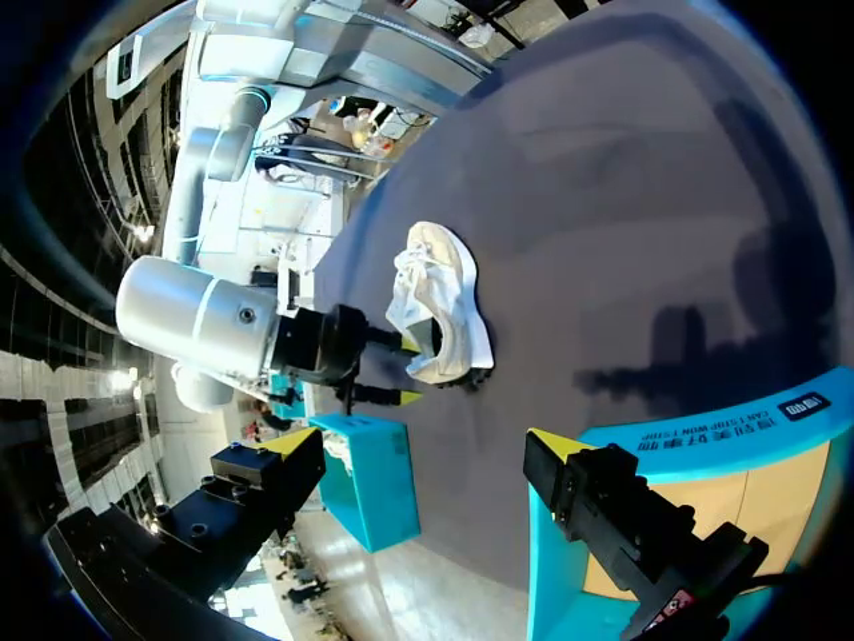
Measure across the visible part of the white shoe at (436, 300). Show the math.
True span ≈ 13.6 cm
Edges: (388, 310), (474, 294)
Span in pixels = sqrt((474 - 388)^2 + (310 - 294)^2) = 87 px
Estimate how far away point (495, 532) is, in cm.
38.2
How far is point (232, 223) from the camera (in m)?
1.679
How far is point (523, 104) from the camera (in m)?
0.339
